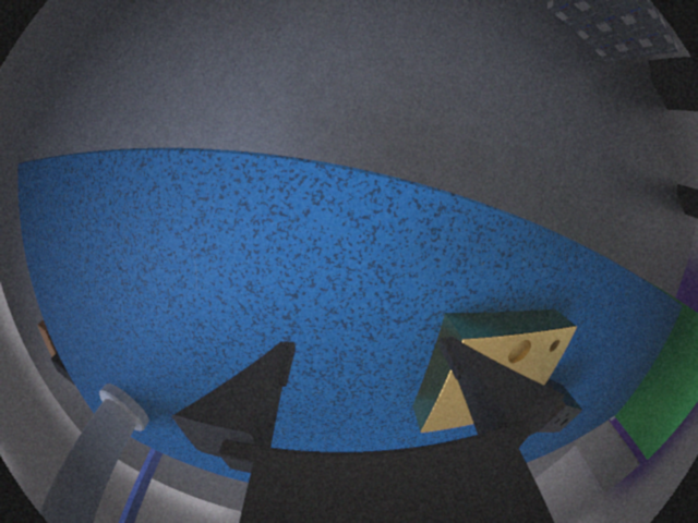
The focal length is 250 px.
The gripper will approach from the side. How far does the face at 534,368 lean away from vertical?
90 degrees
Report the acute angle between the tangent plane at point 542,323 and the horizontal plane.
90 degrees
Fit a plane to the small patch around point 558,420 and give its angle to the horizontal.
1 degree
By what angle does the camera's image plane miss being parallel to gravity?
70 degrees
